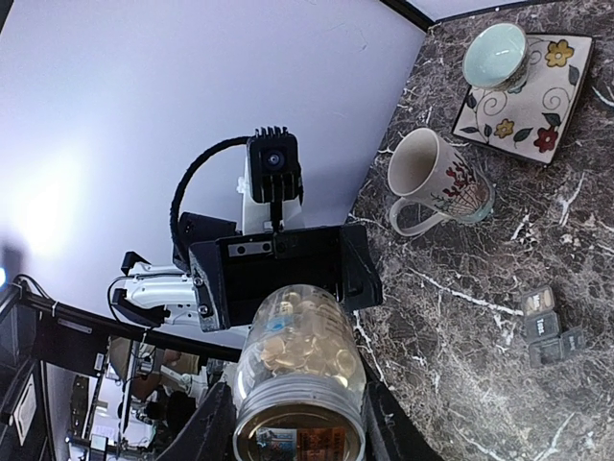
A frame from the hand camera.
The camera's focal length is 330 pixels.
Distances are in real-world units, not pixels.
distance the point at (188, 68) to the point at (338, 230): 0.553 m.
the point at (338, 230) depth estimate: 0.252 m.
depth reading for the point at (188, 68): 0.604 m.
camera proximity the point at (171, 320) vs the point at (343, 368): The point at (343, 368).
viewer distance to the point at (455, 390): 0.365 m.
